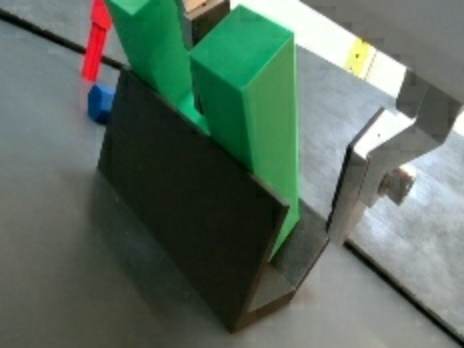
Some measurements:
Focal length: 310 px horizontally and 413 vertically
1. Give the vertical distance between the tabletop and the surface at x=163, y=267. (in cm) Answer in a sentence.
Measured up from the tabletop, the surface at x=163, y=267 is at 0.0cm.
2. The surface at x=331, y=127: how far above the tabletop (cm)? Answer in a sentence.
The surface at x=331, y=127 is 7.9cm above the tabletop.
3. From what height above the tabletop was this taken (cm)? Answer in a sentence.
The lens's height over the tabletop is 7.5cm.
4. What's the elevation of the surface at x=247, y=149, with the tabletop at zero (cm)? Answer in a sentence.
Measured up from the tabletop, the surface at x=247, y=149 is at 5.6cm.
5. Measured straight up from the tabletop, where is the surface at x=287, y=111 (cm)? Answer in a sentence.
Measured up from the tabletop, the surface at x=287, y=111 is at 7.2cm.
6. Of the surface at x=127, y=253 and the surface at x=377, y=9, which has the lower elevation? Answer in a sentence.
Of the surface at x=127, y=253 and the surface at x=377, y=9, the surface at x=127, y=253 is lower.
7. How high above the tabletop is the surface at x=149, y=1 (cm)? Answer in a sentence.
Measured up from the tabletop, the surface at x=149, y=1 is at 7.8cm.
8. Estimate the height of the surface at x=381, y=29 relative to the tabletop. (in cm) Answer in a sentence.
Relative to the tabletop, the height of the surface at x=381, y=29 is 9.5cm.
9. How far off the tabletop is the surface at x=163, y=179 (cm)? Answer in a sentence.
The surface at x=163, y=179 is 2.3cm above the tabletop.
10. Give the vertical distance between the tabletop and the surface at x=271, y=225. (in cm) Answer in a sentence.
The surface at x=271, y=225 is 4.1cm above the tabletop.
